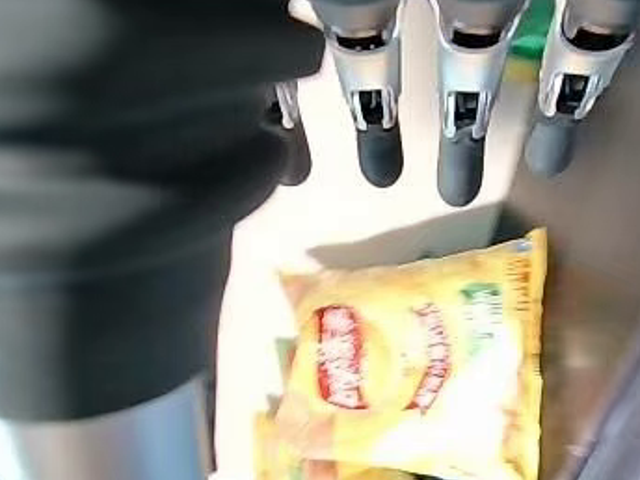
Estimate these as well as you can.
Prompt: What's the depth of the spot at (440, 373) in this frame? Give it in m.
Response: approx. 0.419 metres

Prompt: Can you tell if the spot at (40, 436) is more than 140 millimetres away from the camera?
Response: no

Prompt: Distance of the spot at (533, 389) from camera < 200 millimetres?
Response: no

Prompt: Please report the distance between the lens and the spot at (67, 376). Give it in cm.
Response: approx. 6.1 centimetres

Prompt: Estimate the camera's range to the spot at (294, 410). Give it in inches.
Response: approx. 17.9 inches

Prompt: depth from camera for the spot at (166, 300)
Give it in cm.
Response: approx. 6.3 centimetres

